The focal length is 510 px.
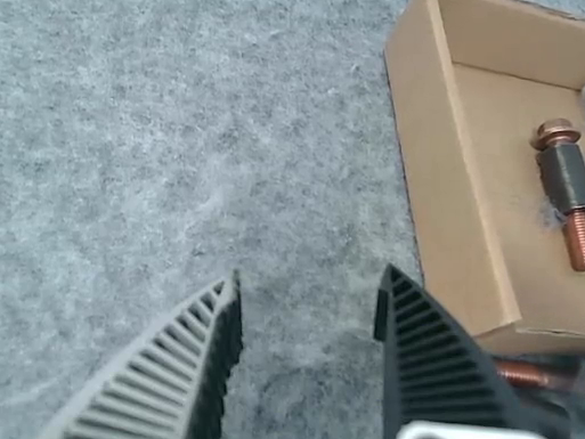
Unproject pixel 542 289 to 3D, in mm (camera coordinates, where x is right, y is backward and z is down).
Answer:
(109, -223, 30)

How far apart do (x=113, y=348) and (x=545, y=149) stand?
0.723ft

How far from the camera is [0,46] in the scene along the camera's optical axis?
0.207 meters

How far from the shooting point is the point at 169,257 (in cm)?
18.1

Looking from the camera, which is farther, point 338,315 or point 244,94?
point 244,94

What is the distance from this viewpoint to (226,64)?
234mm

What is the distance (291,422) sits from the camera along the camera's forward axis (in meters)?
0.165

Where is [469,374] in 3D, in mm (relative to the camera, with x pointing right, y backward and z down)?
(33, -96, 29)

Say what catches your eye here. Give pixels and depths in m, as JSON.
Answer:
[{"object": "box", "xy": [438, 157], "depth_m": 0.203}]

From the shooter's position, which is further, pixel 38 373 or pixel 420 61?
pixel 420 61

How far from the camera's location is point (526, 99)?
28.1 centimetres

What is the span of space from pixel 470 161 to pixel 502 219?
0.063 metres

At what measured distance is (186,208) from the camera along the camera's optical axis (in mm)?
193

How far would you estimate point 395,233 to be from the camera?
8.38 inches

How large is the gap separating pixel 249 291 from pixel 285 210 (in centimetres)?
3.8

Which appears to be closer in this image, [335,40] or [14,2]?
[14,2]

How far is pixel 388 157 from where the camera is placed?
23.2 centimetres

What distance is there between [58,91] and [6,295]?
85 millimetres
